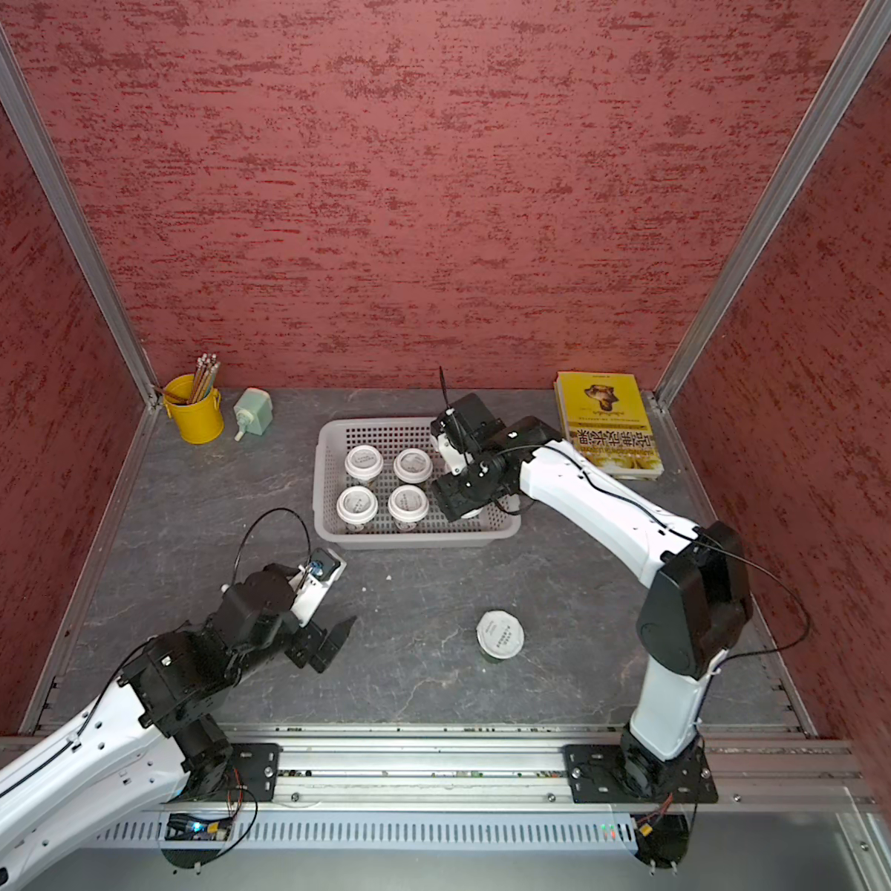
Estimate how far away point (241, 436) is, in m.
1.13
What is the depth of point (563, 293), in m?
1.07
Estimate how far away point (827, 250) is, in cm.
82.2
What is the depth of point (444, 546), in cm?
98.2
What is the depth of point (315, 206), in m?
0.93
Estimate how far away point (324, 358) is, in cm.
120.1
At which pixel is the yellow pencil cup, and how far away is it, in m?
(200, 422), 1.105 m
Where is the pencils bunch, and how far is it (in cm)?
(206, 370), 104.2 cm
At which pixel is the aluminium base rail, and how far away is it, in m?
(427, 768), 0.768 m
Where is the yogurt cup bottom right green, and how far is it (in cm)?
(500, 633), 82.3 cm
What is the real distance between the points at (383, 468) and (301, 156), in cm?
54.3
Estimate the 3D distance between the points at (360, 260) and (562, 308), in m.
0.42
